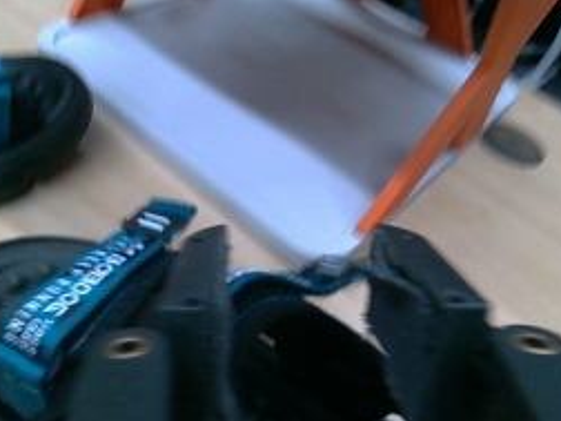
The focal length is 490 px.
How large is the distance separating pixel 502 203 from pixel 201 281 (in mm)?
264

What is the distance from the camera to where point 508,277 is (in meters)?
0.26

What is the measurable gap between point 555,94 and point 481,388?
2027 mm

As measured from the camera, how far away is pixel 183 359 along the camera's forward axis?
0.07 m

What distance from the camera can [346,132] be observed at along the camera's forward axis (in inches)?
11.61

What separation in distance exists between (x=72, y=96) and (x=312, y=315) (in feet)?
0.59

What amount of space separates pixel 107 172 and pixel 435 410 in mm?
213

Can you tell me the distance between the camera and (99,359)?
6.3 cm

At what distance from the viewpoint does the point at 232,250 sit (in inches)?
9.15

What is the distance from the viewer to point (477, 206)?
293 millimetres

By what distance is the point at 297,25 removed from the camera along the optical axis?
0.37 meters

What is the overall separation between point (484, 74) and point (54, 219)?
20.4 cm

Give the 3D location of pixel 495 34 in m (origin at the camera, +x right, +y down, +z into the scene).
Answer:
(0.089, -0.073, 0.206)

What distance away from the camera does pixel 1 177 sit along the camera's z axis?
21.1cm

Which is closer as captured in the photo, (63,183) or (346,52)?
(63,183)

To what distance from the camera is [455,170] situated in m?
0.31

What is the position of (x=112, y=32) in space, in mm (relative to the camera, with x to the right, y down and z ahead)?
(-112, -118, 320)

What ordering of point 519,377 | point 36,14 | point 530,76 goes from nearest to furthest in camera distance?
point 519,377 → point 36,14 → point 530,76

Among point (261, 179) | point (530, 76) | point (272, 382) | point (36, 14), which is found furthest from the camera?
point (530, 76)

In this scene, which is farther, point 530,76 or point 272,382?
point 530,76

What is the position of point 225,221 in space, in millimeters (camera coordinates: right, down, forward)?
(-28, 6, 244)

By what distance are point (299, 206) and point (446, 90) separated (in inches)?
6.79

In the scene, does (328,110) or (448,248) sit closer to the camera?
(448,248)
